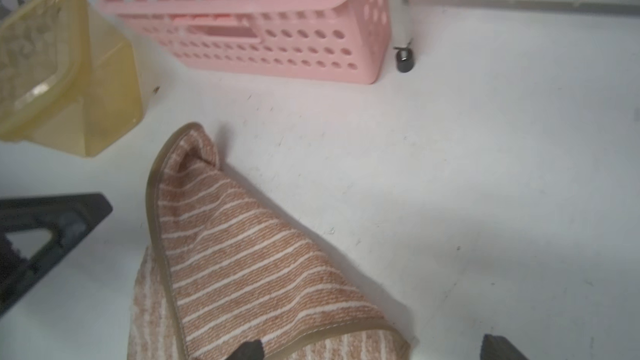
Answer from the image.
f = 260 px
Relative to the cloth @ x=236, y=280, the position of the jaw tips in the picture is lower.
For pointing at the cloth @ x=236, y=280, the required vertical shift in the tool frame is down.
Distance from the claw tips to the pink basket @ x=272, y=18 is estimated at 18.3 centimeters.
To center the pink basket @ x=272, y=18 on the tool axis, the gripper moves 4.8 centimeters to the left and 11.1 centimeters up.
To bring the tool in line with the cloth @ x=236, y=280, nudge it left.
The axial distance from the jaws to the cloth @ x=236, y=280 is 8.7 centimeters.
